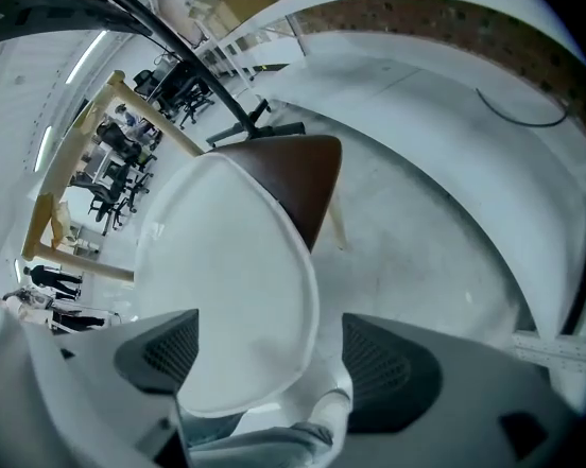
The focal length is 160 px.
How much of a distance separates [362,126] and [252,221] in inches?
22.32

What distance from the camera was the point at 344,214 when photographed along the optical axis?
0.581 m

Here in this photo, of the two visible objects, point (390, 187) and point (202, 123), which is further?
point (202, 123)

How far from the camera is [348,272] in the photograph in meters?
0.514

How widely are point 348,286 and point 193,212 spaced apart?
1.582 feet

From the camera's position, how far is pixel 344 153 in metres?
0.669

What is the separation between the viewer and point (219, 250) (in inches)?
6.89

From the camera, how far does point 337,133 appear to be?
72.4 cm

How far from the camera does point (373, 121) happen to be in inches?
18.80

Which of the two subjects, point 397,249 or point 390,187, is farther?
point 390,187

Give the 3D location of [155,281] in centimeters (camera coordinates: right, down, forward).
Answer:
(-22.4, 8.0, 20.0)

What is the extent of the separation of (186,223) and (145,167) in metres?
3.509

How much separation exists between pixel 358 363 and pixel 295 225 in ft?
0.418

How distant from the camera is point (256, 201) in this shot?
173 mm

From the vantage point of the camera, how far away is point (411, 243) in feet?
1.538

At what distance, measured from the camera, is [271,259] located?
0.149 m

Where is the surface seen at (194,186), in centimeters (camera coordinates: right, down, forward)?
(-15.8, -8.0, 22.5)

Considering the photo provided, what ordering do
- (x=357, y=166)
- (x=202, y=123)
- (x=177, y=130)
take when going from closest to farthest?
(x=177, y=130) < (x=357, y=166) < (x=202, y=123)

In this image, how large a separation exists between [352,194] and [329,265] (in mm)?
282

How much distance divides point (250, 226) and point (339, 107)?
2.234 ft

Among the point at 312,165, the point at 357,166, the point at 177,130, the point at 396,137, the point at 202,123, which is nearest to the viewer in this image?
the point at 312,165

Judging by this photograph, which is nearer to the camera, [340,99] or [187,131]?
[340,99]

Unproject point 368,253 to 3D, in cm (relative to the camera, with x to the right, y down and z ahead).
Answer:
(25.0, 6.1, 50.9)
